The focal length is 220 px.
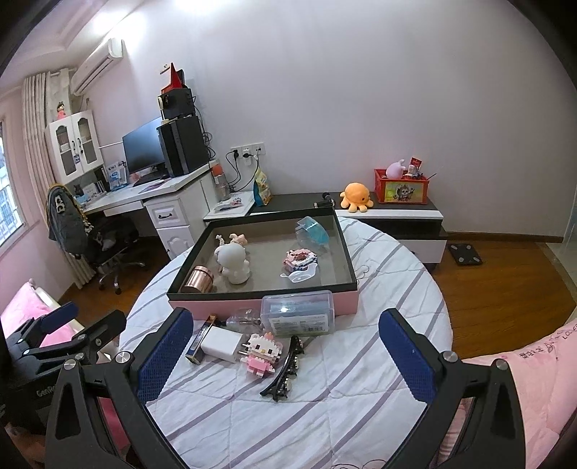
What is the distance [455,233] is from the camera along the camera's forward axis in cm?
140.6

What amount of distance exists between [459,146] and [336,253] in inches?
58.30

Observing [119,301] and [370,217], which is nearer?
[370,217]

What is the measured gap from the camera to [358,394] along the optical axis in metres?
0.20

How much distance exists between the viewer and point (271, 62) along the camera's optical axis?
1.05 meters

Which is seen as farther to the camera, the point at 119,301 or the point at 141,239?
the point at 141,239

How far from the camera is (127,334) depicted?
0.30 m

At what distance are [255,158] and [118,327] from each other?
1.49 metres

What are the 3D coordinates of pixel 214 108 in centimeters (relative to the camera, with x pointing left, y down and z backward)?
(48.9, -97.6, -128.6)

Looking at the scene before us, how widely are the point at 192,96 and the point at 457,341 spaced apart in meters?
2.16

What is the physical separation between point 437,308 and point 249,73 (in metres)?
1.56

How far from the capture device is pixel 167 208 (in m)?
1.17

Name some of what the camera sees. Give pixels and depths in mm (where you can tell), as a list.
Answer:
- small glass bottle [243,318]
- round worktop [379,361]: 225 mm
- narrow blue-and-gold case [198,341]: 269 mm
- clear plastic box [298,315]
- white charger [221,343]: 263 mm
- black hair clip [285,368]: 234 mm

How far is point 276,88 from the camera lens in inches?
45.58

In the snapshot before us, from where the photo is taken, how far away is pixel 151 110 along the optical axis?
1334mm

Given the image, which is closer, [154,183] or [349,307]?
[349,307]

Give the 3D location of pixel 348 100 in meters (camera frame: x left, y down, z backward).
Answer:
(-0.397, -0.912, -1.121)

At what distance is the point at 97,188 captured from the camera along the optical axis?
1.75 meters
